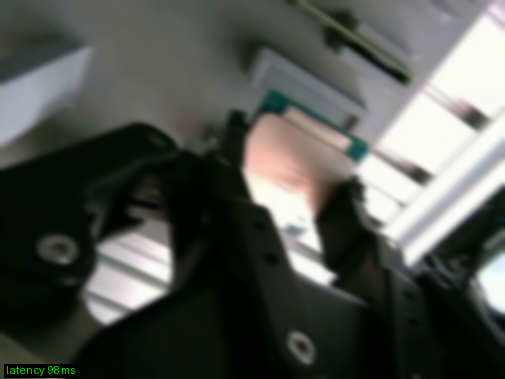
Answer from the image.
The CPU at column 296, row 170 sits 14.5 cm from the camera.
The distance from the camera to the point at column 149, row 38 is 16.7 cm.
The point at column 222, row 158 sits 11.5 cm from the camera.
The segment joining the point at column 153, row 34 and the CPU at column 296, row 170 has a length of 9.0 cm.
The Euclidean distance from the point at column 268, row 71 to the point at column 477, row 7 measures 8.2 cm.
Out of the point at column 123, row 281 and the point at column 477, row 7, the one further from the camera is the point at column 123, row 281.
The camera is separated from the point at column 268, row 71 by 16.1 cm.
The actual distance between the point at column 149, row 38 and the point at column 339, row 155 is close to 10.0 cm.
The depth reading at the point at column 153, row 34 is 16.6 cm.
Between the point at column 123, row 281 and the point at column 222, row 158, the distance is 18.0 cm.
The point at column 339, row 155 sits 14.7 cm from the camera.
